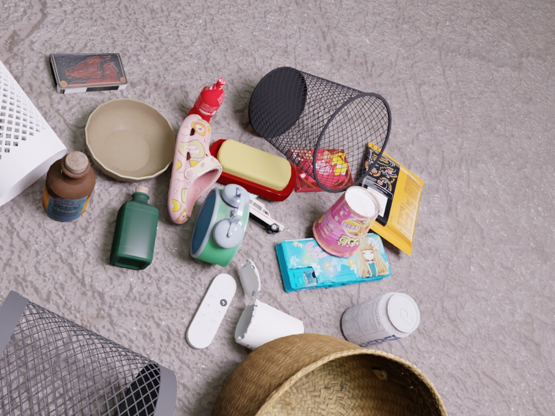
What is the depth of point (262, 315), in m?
0.842
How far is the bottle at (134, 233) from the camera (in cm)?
85.0
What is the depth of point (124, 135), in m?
0.878
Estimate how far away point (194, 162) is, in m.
0.872
